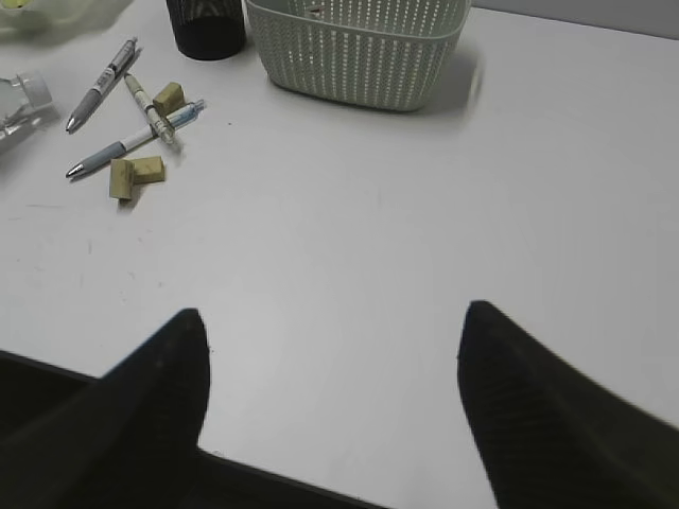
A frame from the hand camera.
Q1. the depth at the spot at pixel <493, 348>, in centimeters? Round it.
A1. 10

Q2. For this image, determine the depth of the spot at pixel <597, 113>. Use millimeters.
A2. 529

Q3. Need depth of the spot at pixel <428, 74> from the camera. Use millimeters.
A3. 478

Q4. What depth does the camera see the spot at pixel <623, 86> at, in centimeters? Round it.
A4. 56

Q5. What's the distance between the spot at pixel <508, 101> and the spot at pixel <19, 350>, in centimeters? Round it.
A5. 48

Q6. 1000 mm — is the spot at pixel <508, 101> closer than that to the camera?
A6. Yes.

